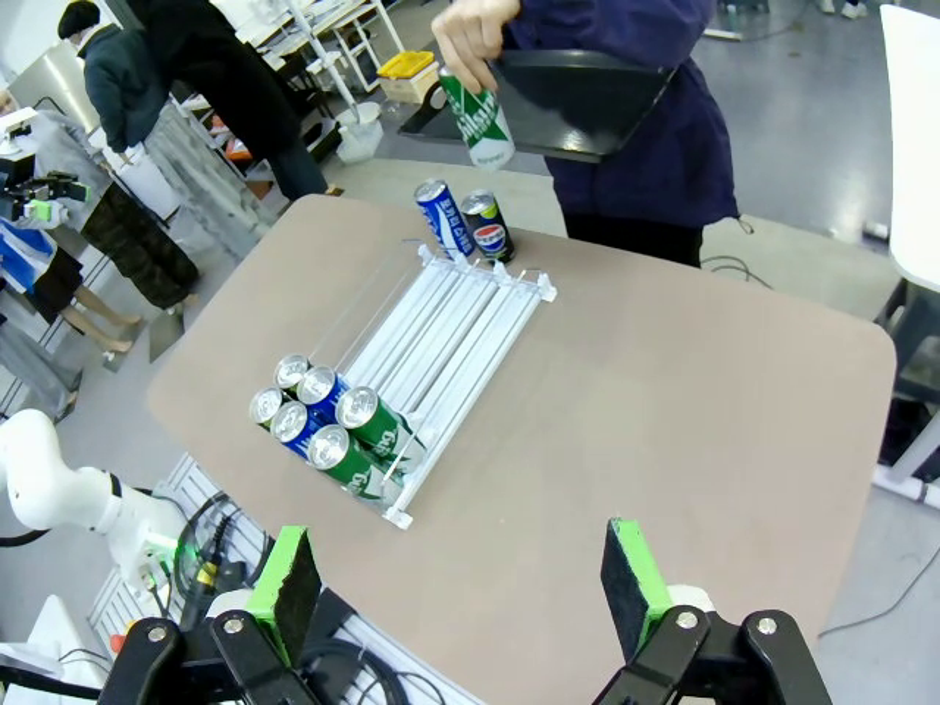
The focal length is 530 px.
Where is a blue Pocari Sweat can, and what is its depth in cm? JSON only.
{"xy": [320, 388], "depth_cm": 59.7}
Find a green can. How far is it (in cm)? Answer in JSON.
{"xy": [379, 426], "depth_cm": 57.1}
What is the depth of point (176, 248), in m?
2.653
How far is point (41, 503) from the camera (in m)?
0.623
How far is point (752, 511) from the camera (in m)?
0.493
